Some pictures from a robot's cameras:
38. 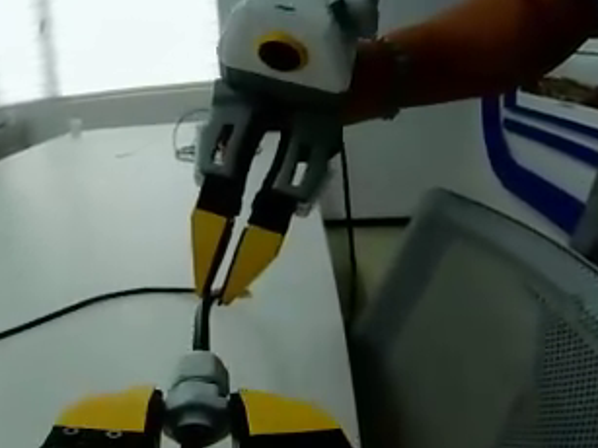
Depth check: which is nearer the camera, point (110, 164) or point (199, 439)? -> Point (199, 439)
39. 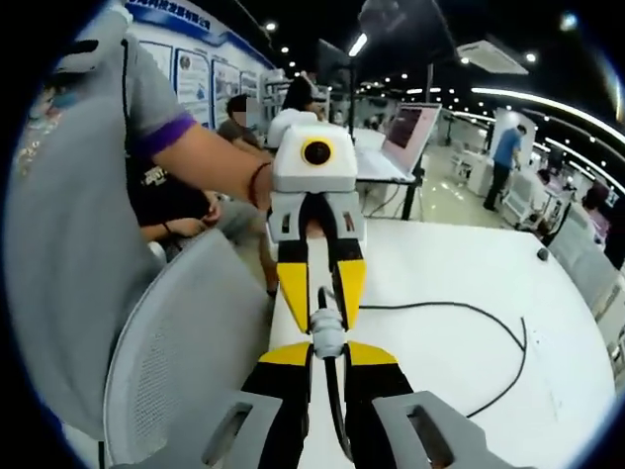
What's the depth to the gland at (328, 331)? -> About 10.6 cm
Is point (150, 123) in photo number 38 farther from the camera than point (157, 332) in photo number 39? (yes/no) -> Yes
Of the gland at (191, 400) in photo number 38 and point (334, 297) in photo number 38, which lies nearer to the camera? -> The gland at (191, 400) in photo number 38
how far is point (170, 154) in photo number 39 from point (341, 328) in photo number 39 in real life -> About 34.7 cm
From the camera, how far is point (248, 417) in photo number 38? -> About 9.3 cm
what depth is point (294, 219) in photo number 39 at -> About 18.0 cm
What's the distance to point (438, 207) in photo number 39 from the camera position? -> About 264.4 cm
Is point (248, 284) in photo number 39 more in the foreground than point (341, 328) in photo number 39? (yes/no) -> No
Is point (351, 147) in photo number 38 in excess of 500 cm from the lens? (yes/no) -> No
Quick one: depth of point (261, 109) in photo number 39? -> About 362.1 cm
